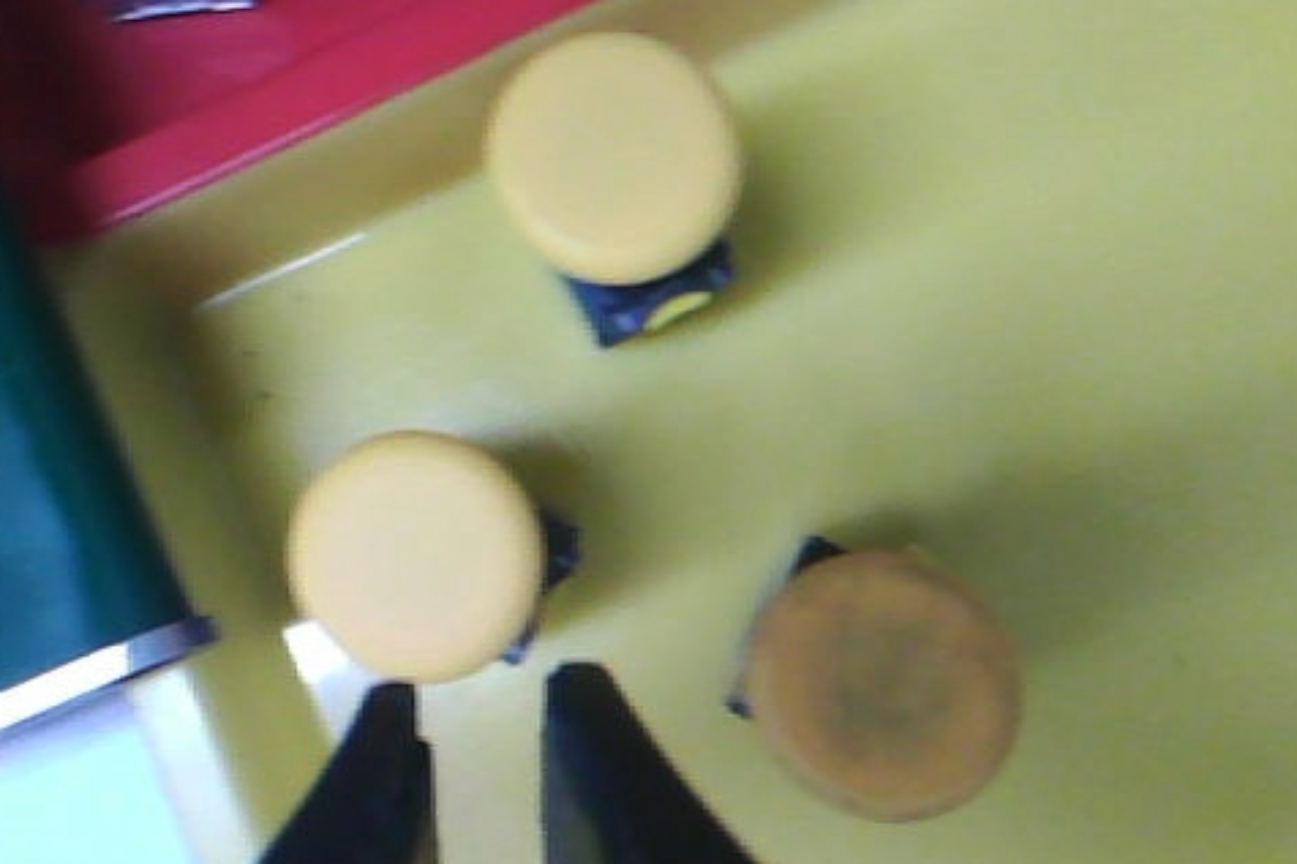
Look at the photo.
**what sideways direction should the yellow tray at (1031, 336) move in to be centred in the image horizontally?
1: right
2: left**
2

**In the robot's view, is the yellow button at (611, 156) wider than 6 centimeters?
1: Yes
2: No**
2

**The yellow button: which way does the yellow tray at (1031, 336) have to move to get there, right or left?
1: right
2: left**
2

